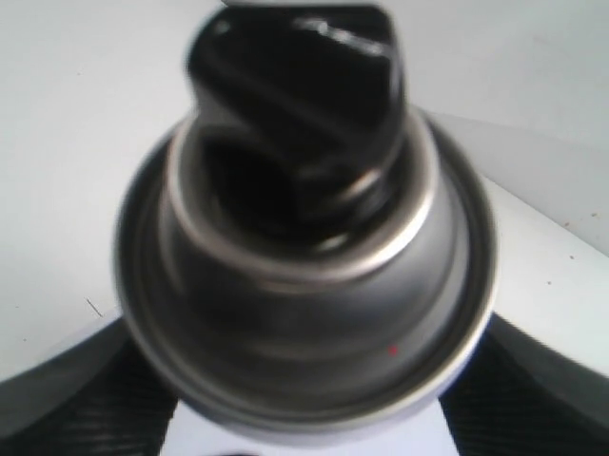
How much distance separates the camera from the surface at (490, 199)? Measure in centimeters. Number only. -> 51.6
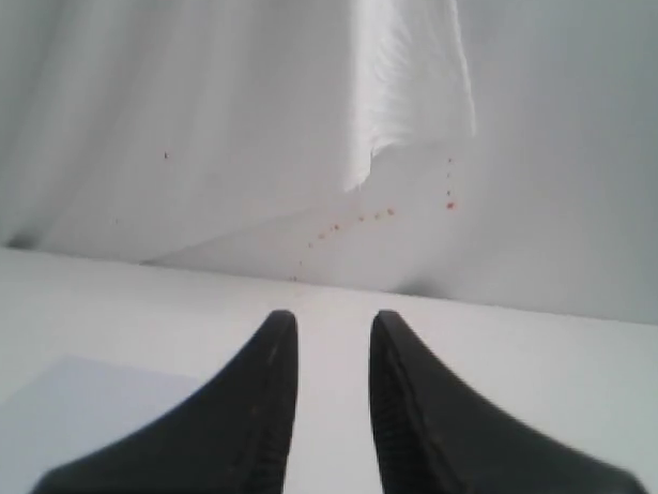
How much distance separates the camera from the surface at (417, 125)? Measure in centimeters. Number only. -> 64.6
